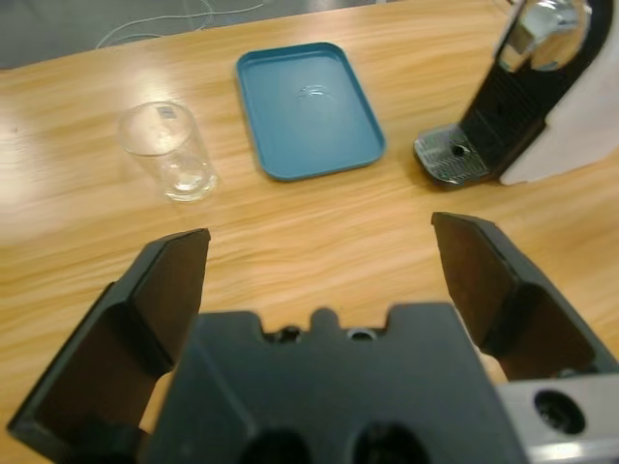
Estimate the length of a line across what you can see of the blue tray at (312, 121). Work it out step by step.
True span ≈ 16.9 cm
Opposite edges: (248, 121), (364, 96)
Span in pixels = sqrt((364 - 248)^2 + (121 - 96)^2) = 119 px
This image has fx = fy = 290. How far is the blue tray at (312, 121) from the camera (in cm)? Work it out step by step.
Depth = focal length * true span / span in pixels = 290 * 16.9 / 119 = 41.2 cm
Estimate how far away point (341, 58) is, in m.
0.443
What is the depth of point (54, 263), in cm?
30.9
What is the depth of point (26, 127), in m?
0.373
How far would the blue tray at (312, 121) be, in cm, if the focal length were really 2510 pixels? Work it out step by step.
Depth = focal length * true span / span in pixels = 2510 * 16.9 / 119 = 356.5 cm
